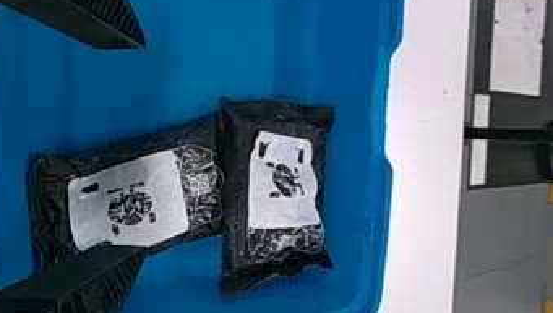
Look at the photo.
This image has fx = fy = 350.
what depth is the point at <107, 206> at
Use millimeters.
212 millimeters
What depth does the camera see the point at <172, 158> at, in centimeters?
22.6 centimeters
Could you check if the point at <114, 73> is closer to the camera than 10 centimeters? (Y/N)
N
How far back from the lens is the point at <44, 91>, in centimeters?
21.1 centimeters
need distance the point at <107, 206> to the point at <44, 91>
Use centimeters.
8.1 centimeters
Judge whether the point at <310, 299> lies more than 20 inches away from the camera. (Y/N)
N
